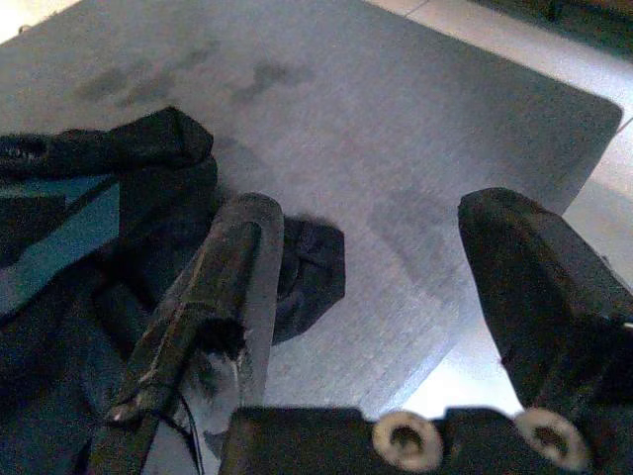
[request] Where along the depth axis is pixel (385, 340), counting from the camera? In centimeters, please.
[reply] Approximately 21.3 centimeters.
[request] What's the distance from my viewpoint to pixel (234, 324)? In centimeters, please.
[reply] That's 6.2 centimeters.
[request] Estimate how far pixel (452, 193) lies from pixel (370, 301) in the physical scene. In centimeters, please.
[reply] roughly 9.0 centimeters
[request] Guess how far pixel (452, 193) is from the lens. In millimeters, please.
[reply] Estimated at 252 millimeters.
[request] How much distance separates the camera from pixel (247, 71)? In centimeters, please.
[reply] Roughly 32.4 centimeters from the viewpoint.
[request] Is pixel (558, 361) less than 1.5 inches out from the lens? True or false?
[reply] False.
